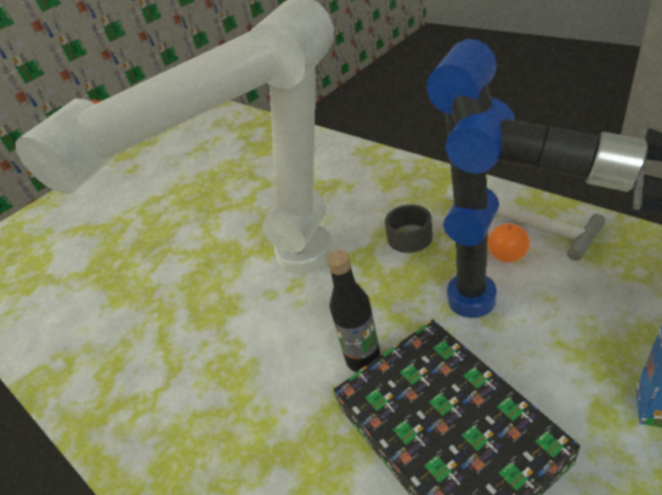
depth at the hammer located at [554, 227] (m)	0.949
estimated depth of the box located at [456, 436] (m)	0.657
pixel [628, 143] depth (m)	0.547
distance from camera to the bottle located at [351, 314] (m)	0.727
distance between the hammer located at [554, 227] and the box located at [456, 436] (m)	0.479
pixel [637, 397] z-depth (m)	0.700
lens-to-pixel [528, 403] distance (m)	0.670
